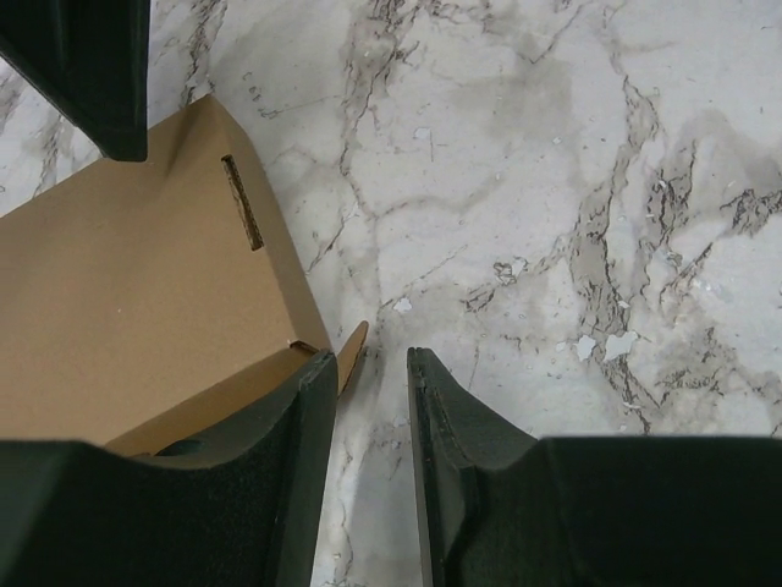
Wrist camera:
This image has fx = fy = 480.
lateral gap from the gripper to the box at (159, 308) (metres): left: 0.079
approach-axis distance from the gripper tips to the box (metres): 0.029
